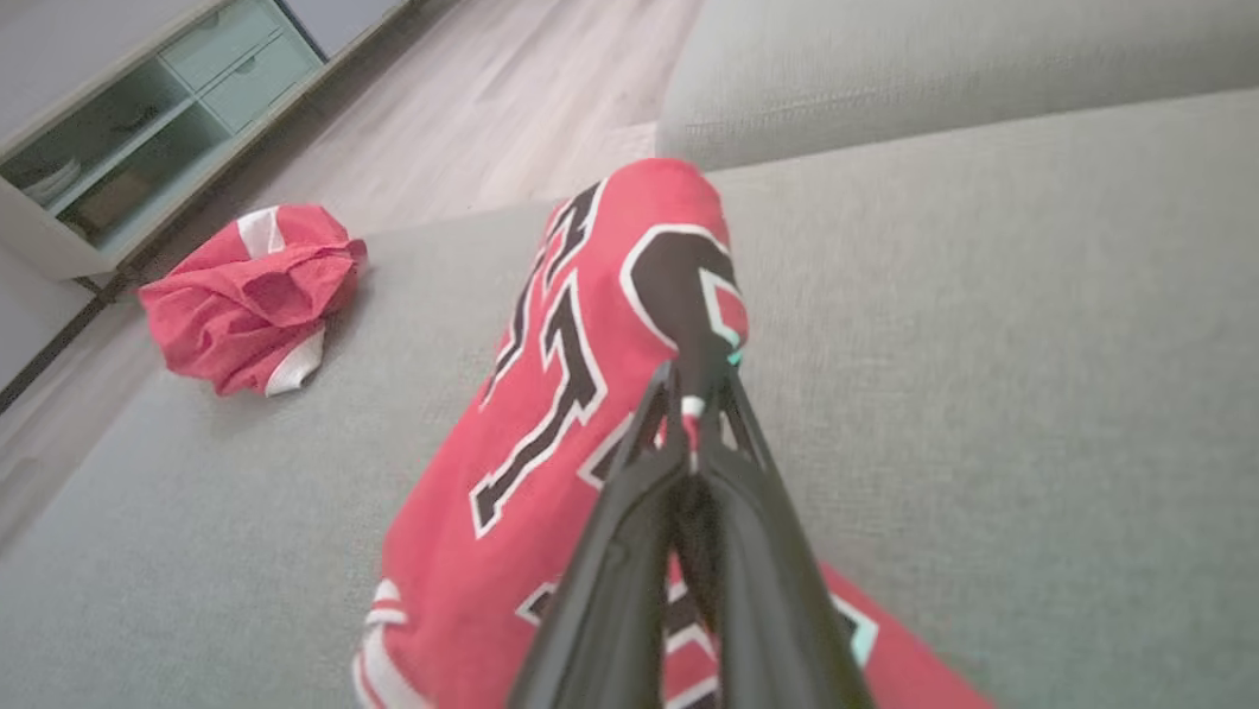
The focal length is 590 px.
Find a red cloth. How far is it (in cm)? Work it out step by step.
Position in the image: (245, 297)
Endpoints: (174, 370), (355, 238)
Span in pixels = √((355 - 174)² + (370 - 238)²) = 224 px
Actual span ≈ 15.0 cm
Distance from the camera = focal length × actual span / span in pixels = 590 × 15.0 / 224 = 39.5 cm
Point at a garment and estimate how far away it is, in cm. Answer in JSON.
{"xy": [630, 303], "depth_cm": 10.3}
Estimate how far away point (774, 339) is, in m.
0.270
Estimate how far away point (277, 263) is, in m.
0.402
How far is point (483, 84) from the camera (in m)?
1.839
